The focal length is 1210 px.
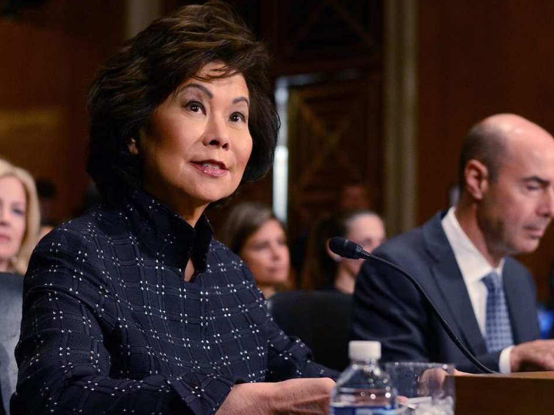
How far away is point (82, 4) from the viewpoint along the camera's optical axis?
29.8ft

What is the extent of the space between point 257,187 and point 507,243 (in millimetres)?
5394

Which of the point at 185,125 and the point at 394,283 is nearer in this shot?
the point at 185,125

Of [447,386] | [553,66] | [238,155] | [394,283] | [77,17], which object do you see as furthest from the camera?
[77,17]

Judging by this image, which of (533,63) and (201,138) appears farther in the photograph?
(533,63)

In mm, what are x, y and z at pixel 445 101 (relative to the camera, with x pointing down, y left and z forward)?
(-652, -1034, 7447)

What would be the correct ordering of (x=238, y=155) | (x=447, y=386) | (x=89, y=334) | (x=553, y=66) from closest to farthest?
(x=447, y=386)
(x=89, y=334)
(x=238, y=155)
(x=553, y=66)

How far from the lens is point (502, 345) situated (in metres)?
2.86

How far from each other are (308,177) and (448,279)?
207 inches

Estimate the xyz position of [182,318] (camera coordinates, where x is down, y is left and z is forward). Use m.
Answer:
(0.17, 0.15, 1.86)

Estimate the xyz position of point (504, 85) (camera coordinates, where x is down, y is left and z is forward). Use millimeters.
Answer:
(-727, -1360, 7272)

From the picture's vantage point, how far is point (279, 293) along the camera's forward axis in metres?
3.03

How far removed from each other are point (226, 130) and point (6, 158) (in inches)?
269

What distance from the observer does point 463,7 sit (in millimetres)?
7457

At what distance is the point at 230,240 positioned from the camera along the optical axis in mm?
5001

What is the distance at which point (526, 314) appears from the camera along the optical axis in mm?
2937

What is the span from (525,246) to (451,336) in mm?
1337

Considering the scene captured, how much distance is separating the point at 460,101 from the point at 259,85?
17.9 ft

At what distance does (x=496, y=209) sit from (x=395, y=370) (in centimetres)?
175

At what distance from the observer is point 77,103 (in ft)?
29.5

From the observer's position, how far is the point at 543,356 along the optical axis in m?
1.93

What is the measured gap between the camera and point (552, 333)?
21.8 ft
